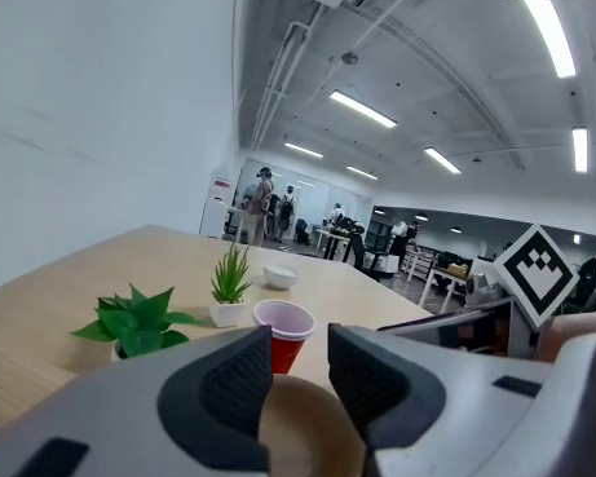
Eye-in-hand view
Question: Give me the depth of the spot at x=203, y=281.
a) 0.4 metres
b) 1.4 metres
c) 0.2 metres
d) 0.8 metres
Answer: a)

Question: Give me the depth of the spot at x=254, y=166.
a) 7.9 metres
b) 4.9 metres
Answer: b)

Question: Give me the depth of the spot at x=244, y=321.
a) 0.3 metres
b) 0.7 metres
Answer: a)

Question: Give me the depth of the spot at x=400, y=110.
a) 13.2 metres
b) 1.6 metres
c) 6.6 metres
d) 3.3 metres
Answer: d)

Question: Give me the depth of the spot at x=414, y=163.
a) 7.2 metres
b) 5.0 metres
c) 10.5 metres
d) 3.4 metres
Answer: b)

